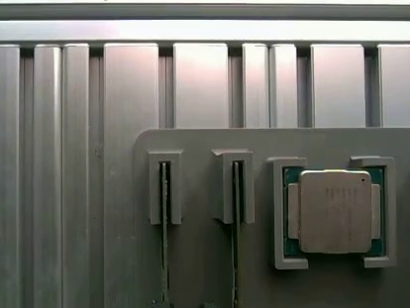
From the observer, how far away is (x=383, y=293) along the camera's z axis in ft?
0.730

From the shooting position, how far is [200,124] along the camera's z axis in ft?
0.732

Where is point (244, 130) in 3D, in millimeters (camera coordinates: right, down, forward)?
(21, -13, 221)

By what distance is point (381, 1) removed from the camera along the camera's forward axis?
9.54 inches

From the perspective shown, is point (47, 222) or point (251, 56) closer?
point (47, 222)

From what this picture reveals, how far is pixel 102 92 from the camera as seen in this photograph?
0.726 feet

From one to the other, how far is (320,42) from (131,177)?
0.443 ft

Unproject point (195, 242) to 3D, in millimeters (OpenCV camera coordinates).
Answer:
(-5, 48, 213)

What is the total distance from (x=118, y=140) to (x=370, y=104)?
0.491 feet

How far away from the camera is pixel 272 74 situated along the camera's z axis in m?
0.232

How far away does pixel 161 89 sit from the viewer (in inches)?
8.94

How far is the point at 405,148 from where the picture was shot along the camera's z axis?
0.756ft

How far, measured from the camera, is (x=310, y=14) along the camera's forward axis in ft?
0.783

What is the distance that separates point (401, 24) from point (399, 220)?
4.53 inches

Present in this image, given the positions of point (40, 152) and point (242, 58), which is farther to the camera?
point (242, 58)

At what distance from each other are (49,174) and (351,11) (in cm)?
19.9
